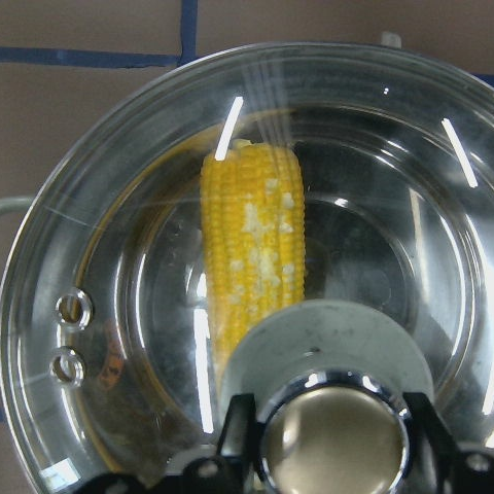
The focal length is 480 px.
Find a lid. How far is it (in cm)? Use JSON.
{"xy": [451, 221], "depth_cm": 25.7}
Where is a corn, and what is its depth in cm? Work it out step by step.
Location: (252, 190)
Edges: (203, 259), (303, 254)
Apparent size = sqrt((303 - 203)^2 + (259 - 254)^2) = 100 px
Actual size: about 4.8 cm
Distance = focal length * actual size / apparent size = 480 * 4.8 / 100 = 23.0 cm
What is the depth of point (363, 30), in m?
0.299
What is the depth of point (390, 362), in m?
0.145
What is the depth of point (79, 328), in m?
0.204
